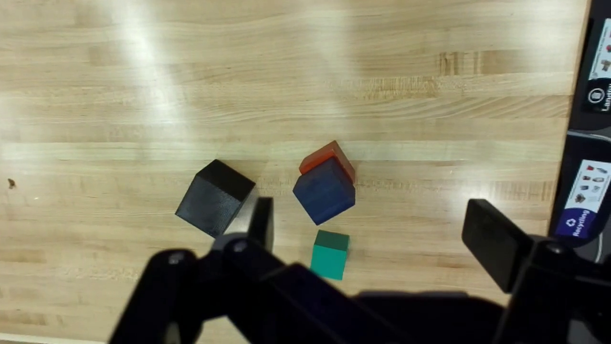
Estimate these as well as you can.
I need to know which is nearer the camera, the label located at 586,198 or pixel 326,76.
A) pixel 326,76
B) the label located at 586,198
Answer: A) pixel 326,76
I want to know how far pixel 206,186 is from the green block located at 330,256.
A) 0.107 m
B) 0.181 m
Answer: B) 0.181 m
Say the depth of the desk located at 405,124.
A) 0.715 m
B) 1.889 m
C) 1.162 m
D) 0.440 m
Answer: D) 0.440 m
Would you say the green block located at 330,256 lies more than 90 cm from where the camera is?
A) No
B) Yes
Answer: A) No
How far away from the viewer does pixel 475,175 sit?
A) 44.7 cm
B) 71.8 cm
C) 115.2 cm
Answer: A) 44.7 cm
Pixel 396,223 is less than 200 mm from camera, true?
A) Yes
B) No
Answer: B) No
